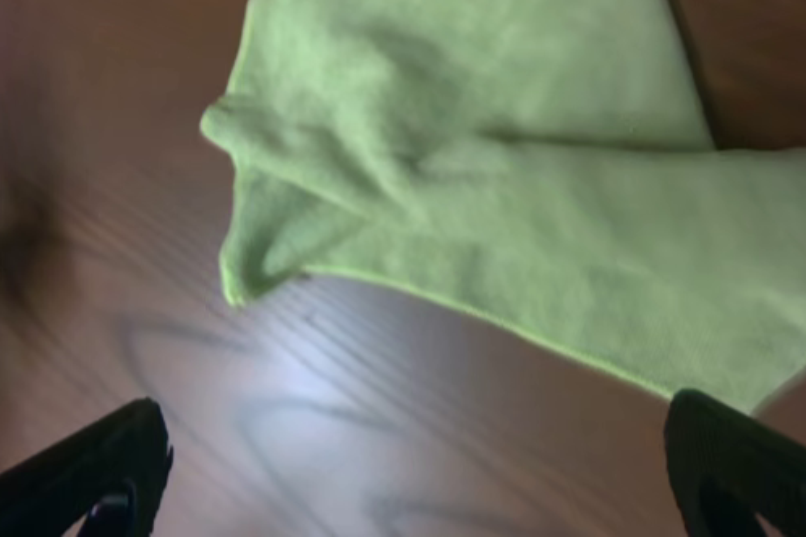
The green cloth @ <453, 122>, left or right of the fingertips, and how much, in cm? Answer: My estimate is 2.4 cm right.
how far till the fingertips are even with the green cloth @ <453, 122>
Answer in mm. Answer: I'd say 197 mm.
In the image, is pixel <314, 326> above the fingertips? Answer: Yes.
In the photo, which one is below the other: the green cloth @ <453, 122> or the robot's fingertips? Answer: In the photo, the robot's fingertips are below the green cloth @ <453, 122>.
